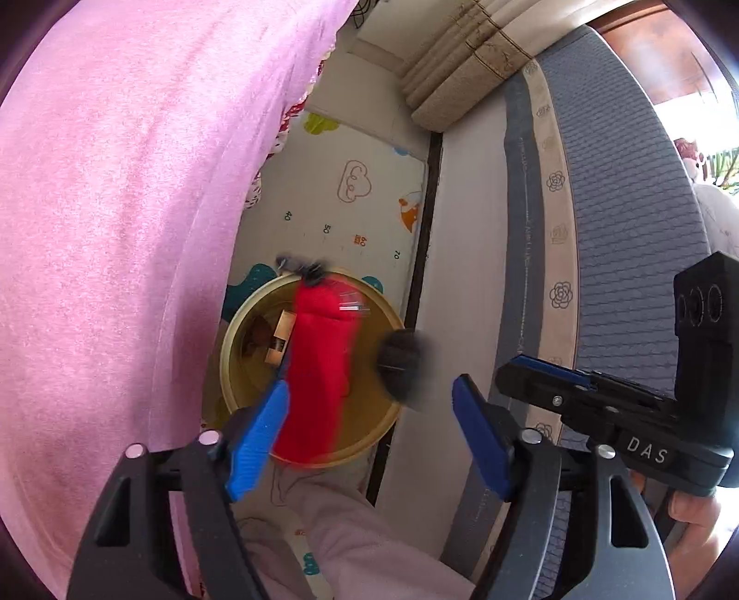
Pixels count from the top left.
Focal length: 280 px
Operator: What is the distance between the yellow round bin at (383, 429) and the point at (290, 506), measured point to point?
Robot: The direct distance between the yellow round bin at (383, 429) and the point at (290, 506) works out to 14.1 inches.
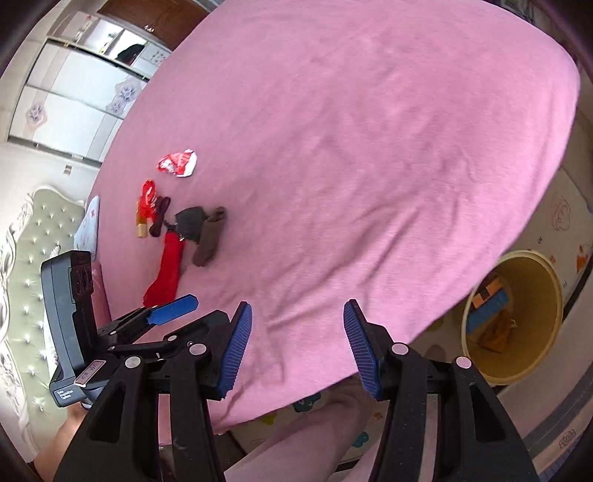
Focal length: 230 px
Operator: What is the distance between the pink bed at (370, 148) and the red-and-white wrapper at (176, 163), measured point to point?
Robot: The direct distance between the pink bed at (370, 148) and the red-and-white wrapper at (176, 163) works out to 15.2 inches.
